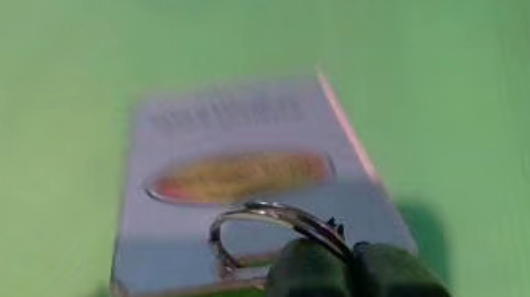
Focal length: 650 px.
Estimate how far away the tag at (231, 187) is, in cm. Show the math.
Physical size ~ 5.5 cm
Endpoints: (123, 204), (371, 166)
Size in pixels = sqrt((371 - 123)**2 + (204 - 166)**2) = 251 px
Distance = focal length * physical size / size in pixels = 650 * 5.5 / 251 = 14.2 cm
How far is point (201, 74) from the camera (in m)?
0.161
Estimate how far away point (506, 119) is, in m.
0.159
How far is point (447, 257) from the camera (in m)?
0.142
